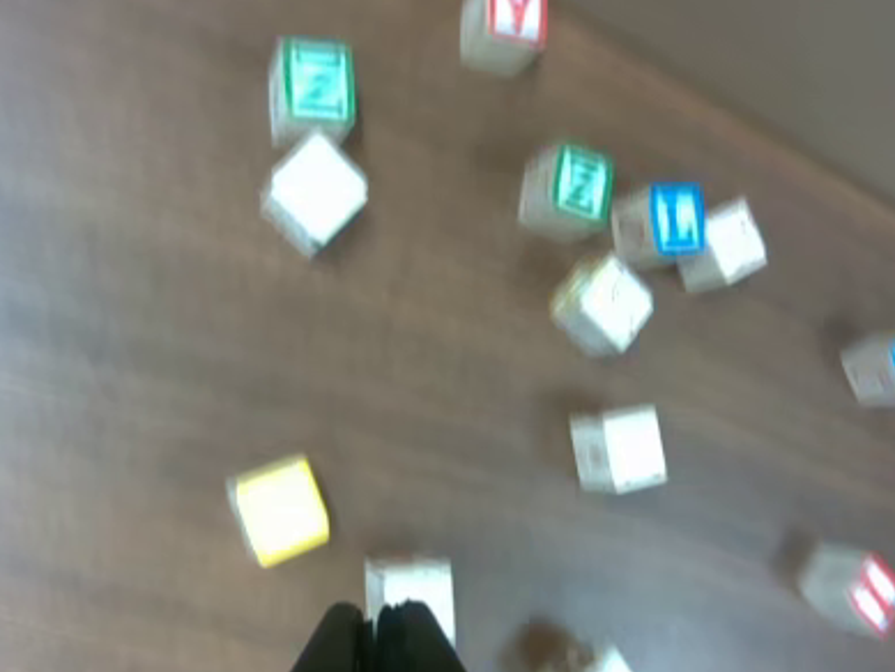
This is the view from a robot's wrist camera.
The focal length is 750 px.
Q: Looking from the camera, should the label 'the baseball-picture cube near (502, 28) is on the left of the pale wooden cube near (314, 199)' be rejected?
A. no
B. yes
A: B. yes
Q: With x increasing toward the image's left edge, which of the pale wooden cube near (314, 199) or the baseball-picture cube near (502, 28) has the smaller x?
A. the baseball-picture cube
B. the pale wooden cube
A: A. the baseball-picture cube
